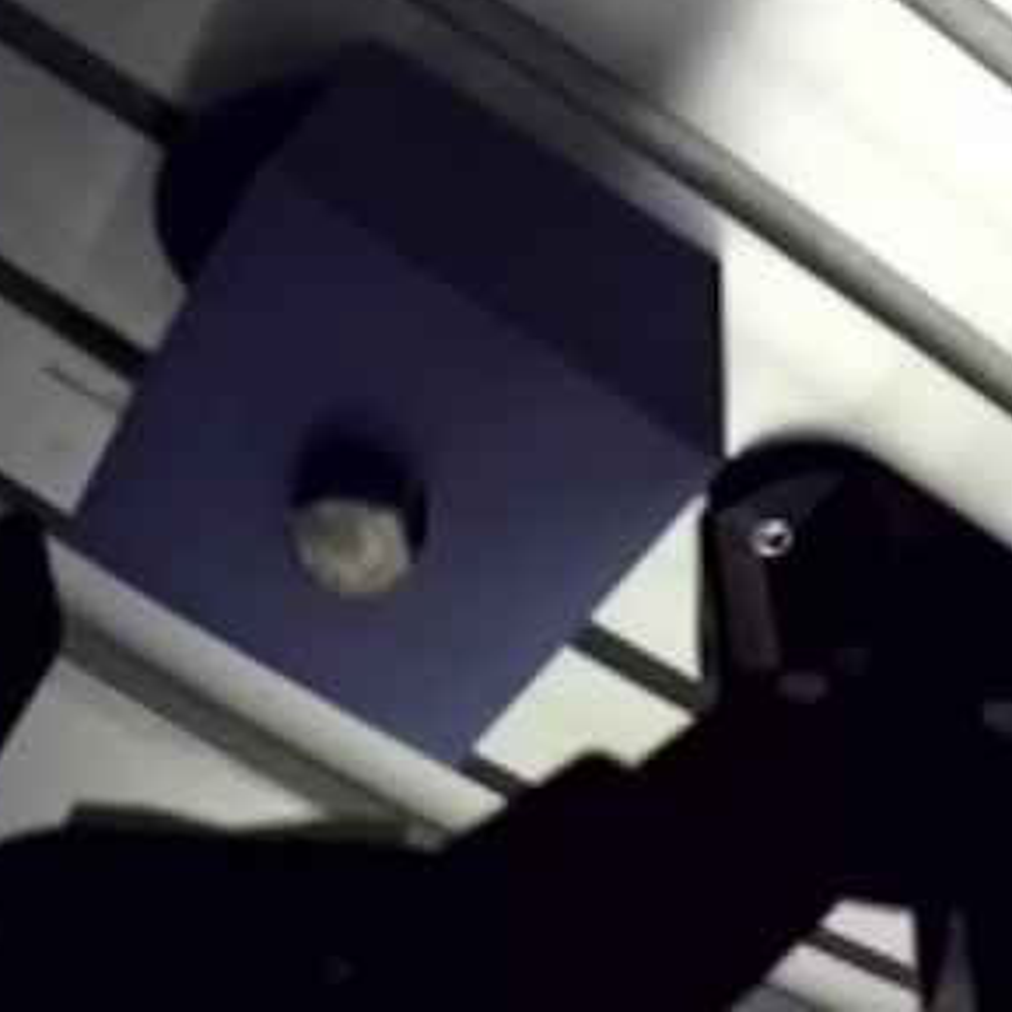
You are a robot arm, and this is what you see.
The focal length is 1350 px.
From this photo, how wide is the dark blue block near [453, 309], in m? 0.073 m.
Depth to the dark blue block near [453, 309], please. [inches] 6.9 in.
